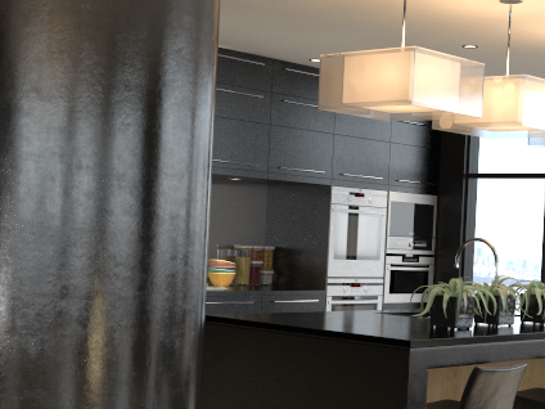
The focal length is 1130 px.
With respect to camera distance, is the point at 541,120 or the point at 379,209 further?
the point at 379,209

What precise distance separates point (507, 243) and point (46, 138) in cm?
656

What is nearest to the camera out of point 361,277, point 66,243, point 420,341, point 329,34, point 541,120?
point 66,243

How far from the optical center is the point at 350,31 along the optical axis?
23.3ft

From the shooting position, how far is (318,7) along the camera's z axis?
639 cm

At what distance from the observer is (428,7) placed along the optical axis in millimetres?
6229

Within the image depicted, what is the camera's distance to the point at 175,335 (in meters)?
3.61

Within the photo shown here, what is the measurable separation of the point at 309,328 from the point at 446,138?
210 inches

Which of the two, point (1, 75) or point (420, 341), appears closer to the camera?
point (1, 75)

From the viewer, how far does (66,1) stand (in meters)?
3.50

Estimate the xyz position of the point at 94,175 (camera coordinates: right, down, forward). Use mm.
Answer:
(-547, -88, 3499)

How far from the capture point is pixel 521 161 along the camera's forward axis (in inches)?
370

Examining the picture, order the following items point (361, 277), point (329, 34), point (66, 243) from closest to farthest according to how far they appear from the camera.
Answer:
point (66, 243) → point (329, 34) → point (361, 277)

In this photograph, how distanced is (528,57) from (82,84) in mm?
4860

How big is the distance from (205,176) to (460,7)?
2.94 m

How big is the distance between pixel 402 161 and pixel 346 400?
503 cm

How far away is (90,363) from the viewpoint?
3488mm

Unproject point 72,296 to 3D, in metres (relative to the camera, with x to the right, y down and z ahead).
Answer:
(-0.61, 0.28, 3.48)

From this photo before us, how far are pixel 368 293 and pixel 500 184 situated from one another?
1500 millimetres

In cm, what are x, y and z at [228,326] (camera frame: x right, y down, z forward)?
(-20, 55, 513)

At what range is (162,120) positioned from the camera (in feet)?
11.7

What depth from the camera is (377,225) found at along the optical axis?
923cm

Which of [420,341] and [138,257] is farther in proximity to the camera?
[420,341]
